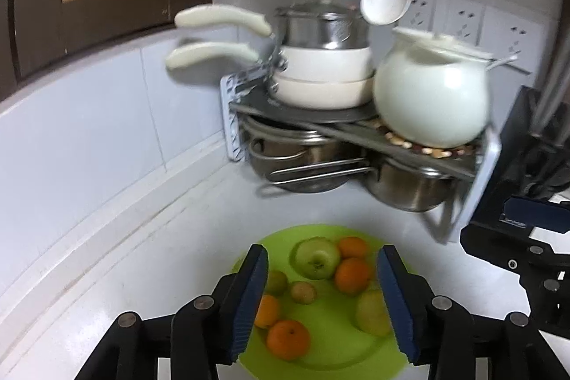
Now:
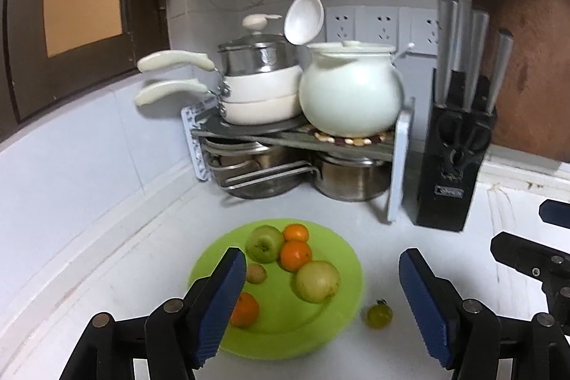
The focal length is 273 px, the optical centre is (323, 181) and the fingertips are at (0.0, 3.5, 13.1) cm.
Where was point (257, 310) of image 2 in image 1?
[307, 339]
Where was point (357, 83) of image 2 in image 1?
[448, 87]
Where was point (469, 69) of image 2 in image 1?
out of view
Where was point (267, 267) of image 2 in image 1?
[317, 285]
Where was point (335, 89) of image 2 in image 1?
[423, 89]
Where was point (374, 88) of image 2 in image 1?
[466, 97]
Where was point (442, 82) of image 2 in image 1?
[542, 110]
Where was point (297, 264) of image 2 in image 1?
[356, 287]
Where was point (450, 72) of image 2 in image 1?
[557, 102]
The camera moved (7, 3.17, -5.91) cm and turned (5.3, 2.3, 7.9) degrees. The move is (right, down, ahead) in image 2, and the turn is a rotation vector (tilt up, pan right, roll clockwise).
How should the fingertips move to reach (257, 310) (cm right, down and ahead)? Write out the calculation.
Match in image 1: (307, 339)
Lens distortion: too large to triangulate
Estimated depth ≈ 26.6 cm
Right of the camera ≈ -7.1 cm
Down from the camera ≈ 14.0 cm
Offset = (right, down, depth) - fingertips = (-7.1, 14.0, 26.6) - (0.0, 3.5, 13.1) = (-7.1, 10.5, 13.5) cm
Between the fingers? no
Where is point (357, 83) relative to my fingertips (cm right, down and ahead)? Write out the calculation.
Match in image 1: (448, 87)
Lens distortion: too large to triangulate
Estimated depth ≈ 32.3 cm
Right of the camera ≈ 4.3 cm
Down from the camera ≈ -12.2 cm
Offset = (right, down, depth) - fingertips = (4.3, -12.2, 32.3) - (0.0, 3.5, 13.1) = (4.3, -15.7, 19.2) cm
Between the fingers? no
